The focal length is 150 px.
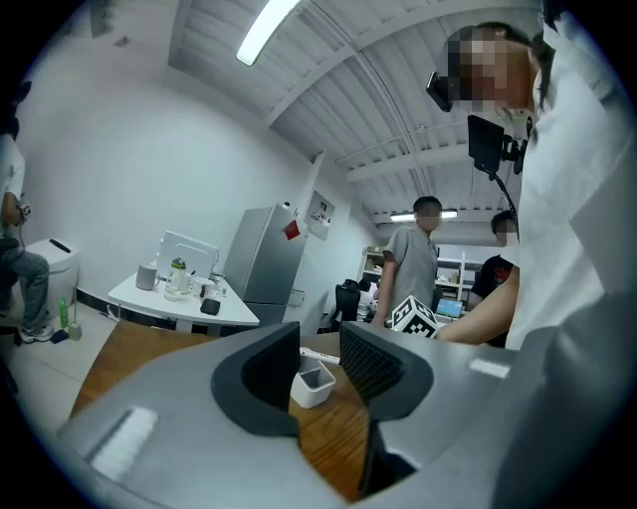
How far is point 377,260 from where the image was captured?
3270 millimetres

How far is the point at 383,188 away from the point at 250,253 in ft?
8.797

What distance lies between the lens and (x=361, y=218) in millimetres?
3389

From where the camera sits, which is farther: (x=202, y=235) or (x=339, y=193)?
(x=339, y=193)

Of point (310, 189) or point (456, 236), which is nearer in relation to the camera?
point (310, 189)

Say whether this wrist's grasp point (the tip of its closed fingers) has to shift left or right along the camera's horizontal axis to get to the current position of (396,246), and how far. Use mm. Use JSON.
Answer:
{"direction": "right", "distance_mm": 525}

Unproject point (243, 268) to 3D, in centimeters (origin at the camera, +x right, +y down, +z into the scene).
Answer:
(-64.5, 14.6, 116.7)

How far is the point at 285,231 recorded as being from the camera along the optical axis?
1324 mm

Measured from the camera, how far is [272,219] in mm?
1194

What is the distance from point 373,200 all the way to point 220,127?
10.120 ft

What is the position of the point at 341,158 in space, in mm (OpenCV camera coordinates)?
(353, -1558, 2265)

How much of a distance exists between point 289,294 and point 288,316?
0.577m

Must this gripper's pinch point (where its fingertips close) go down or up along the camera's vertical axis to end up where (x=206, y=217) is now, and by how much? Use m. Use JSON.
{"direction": "up", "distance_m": 0.404}

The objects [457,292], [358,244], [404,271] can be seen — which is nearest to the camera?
[404,271]

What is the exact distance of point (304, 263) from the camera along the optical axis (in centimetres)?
199.9

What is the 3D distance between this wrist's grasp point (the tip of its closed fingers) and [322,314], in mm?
2491

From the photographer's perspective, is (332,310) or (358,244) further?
(358,244)

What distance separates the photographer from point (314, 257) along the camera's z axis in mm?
2125

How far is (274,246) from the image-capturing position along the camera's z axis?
1249 mm

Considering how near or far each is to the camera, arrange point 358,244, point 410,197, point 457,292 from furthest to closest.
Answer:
point 358,244 > point 410,197 > point 457,292

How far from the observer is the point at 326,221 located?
2.254 m

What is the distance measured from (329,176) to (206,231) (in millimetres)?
1899

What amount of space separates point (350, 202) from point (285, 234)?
69.53 inches

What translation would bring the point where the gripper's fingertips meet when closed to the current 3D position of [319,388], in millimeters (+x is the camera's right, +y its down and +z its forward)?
(-10, 249, 153)

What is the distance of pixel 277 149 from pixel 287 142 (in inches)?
9.40

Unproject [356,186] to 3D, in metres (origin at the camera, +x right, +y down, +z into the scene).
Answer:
(0.745, -1.348, 2.916)

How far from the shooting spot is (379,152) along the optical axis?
1907 mm
